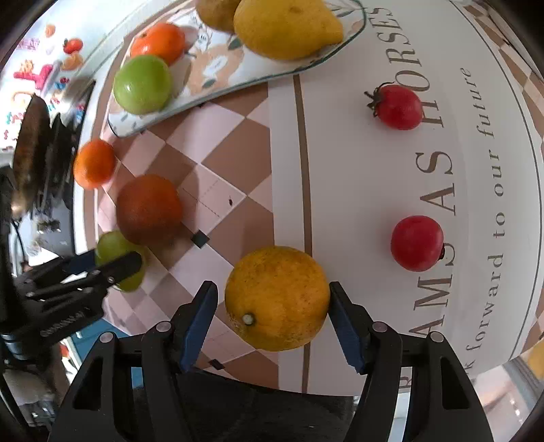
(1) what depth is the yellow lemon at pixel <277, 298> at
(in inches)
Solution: 3.5
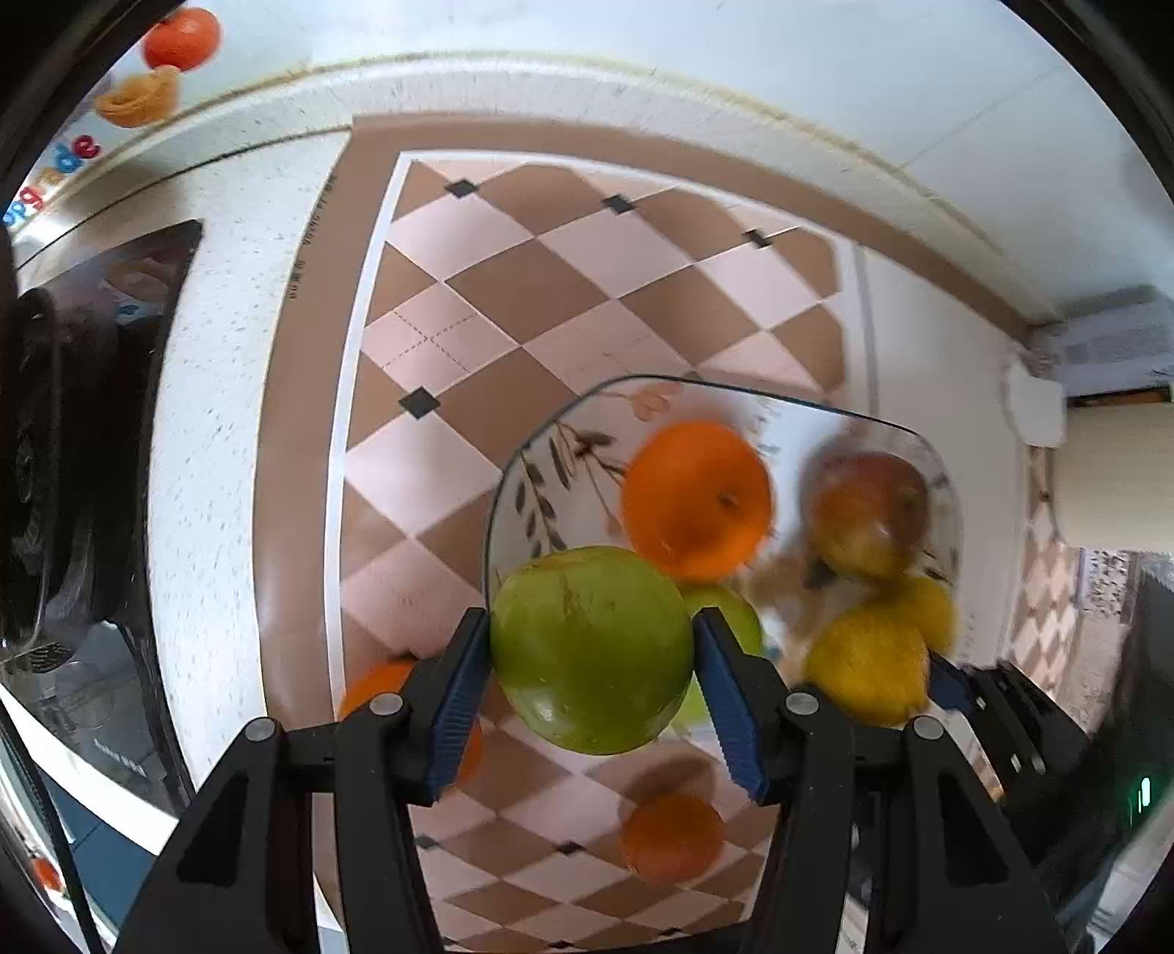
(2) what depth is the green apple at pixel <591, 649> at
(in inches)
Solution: 3.8
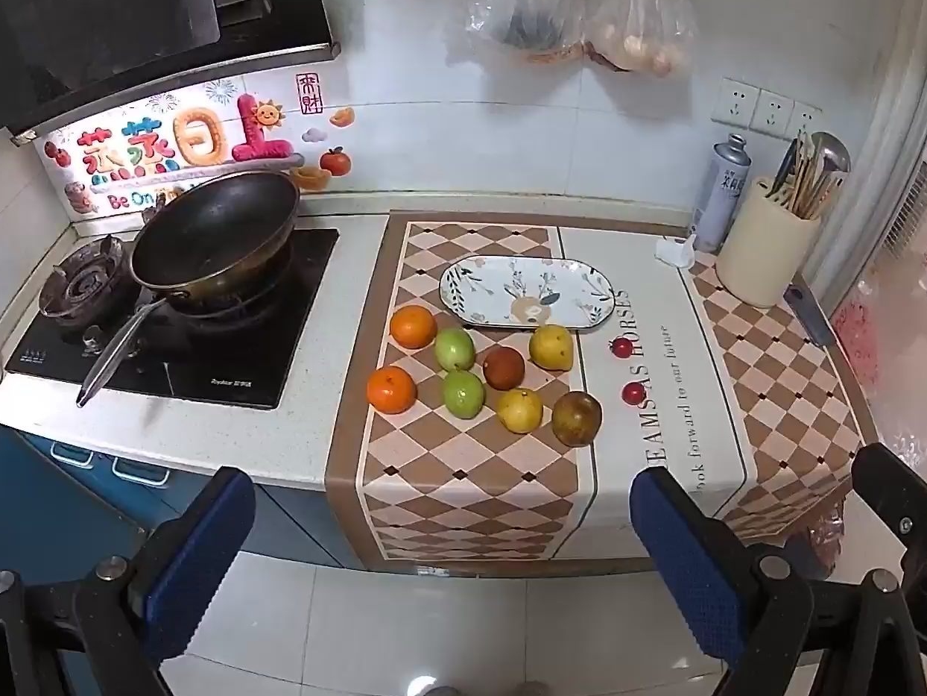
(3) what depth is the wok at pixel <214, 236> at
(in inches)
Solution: 29.5
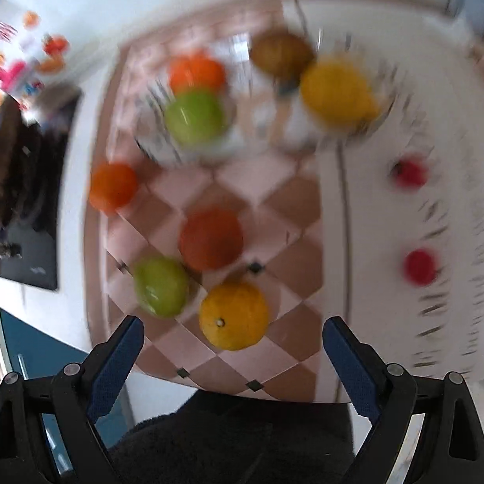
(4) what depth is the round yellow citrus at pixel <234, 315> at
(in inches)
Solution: 6.7
